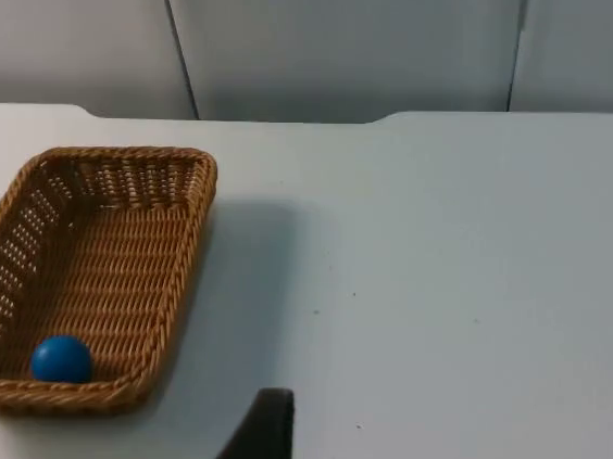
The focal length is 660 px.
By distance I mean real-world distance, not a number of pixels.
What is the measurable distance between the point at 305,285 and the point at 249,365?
0.097 m

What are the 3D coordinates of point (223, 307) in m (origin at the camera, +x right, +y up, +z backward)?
(-0.074, -0.069, -0.585)

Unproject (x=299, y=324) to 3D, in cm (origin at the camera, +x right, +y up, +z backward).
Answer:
(-0.6, -8.2, -56.1)

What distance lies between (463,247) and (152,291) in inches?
11.28

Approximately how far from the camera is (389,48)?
0.780 m

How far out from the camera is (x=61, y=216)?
2.217ft

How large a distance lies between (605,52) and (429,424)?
1.626 ft

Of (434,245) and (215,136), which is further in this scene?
(215,136)

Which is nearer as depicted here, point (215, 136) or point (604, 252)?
point (604, 252)

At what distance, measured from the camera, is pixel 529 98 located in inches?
31.31

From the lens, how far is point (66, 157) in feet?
2.208

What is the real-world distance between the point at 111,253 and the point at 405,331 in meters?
0.292

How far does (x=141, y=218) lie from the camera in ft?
2.213

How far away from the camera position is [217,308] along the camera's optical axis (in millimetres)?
586

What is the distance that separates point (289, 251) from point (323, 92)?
278mm

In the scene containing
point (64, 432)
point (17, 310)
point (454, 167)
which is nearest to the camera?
point (64, 432)

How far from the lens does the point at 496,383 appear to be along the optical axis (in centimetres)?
49.6

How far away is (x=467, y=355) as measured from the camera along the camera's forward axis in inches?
20.42

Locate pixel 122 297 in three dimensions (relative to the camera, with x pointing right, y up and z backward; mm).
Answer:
(-164, -61, -592)

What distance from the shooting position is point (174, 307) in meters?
0.513

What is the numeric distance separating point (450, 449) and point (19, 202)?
17.36 inches

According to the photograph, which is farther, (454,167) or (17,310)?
(454,167)

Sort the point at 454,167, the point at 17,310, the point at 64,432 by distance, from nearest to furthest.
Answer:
the point at 64,432, the point at 17,310, the point at 454,167
